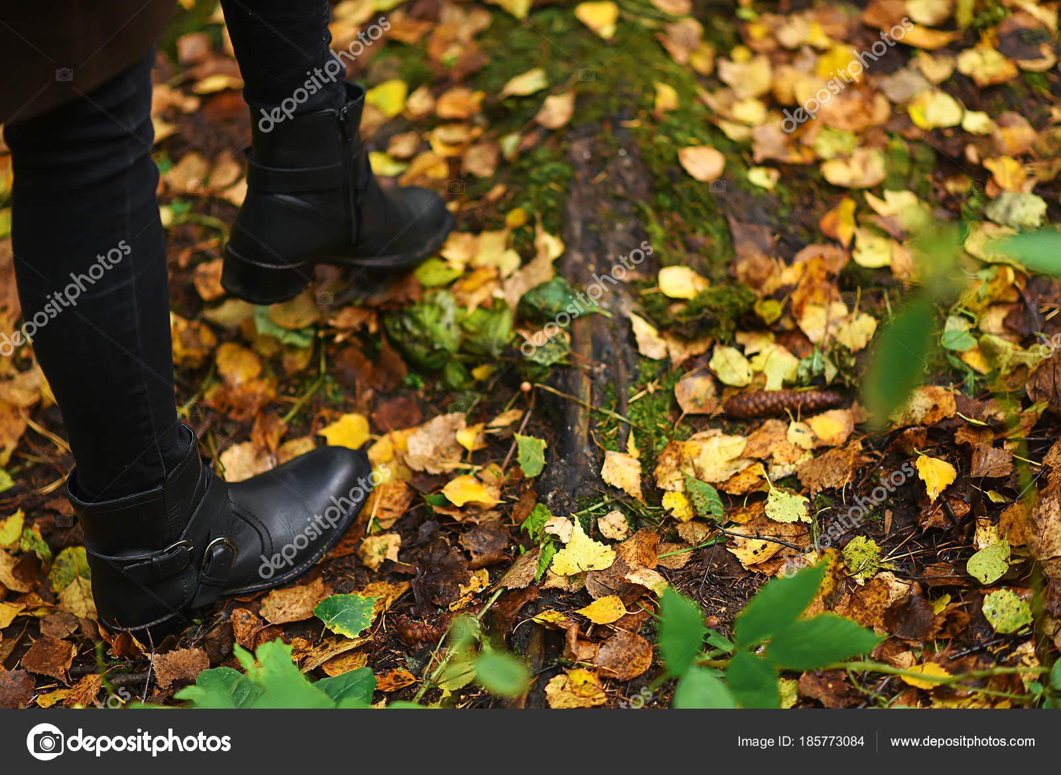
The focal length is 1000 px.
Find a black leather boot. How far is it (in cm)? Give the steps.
Location: (215, 534)
Endpoints: (93, 574), (371, 483)
Span in the image = sqrt((371 - 93)^2 + (574 - 483)^2) = 293 px
True span ≈ 25.8 cm
Distance from the camera = focal length * true span / span in the image = 1000 * 25.8 / 293 = 88.1 cm
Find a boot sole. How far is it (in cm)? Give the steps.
Location: (274, 581)
Endpoints: (111, 630), (367, 500)
Span in the image = sqrt((367 - 111)^2 + (630 - 500)^2) = 287 px
True span ≈ 25.6 cm
Distance from the camera = focal length * true span / span in the image = 1000 * 25.6 / 287 = 89.2 cm
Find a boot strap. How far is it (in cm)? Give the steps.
Location: (152, 562)
Endpoints: (93, 555), (193, 559)
Span in the image = sqrt((193 - 93)^2 + (559 - 555)^2) = 100 px
True span ≈ 8.4 cm
Distance from the camera = focal length * true span / span in the image = 1000 * 8.4 / 100 = 84.0 cm
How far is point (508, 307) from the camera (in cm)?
107.1
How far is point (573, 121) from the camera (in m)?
1.211
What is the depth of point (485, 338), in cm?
106.7
